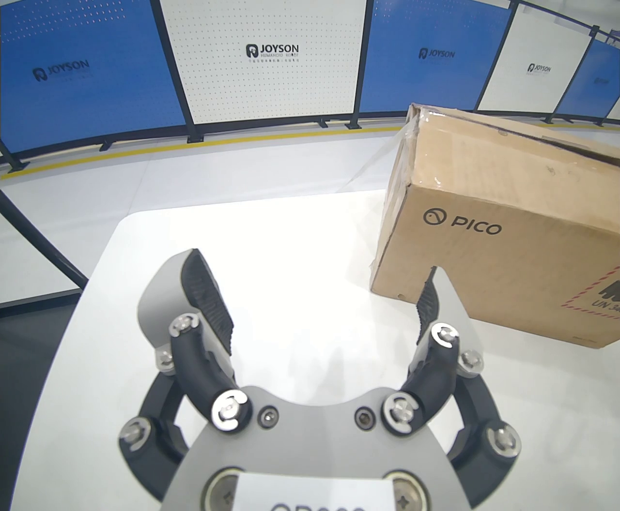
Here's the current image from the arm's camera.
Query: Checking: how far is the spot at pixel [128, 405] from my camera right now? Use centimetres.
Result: 21.2 cm
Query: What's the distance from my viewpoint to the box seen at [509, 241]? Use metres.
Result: 0.185 m
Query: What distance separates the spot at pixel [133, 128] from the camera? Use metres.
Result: 1.779 m
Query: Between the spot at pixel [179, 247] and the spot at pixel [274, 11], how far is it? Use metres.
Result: 2.064 m
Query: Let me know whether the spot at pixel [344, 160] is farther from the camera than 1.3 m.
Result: yes
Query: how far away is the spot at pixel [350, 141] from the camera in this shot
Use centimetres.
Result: 205.4 cm
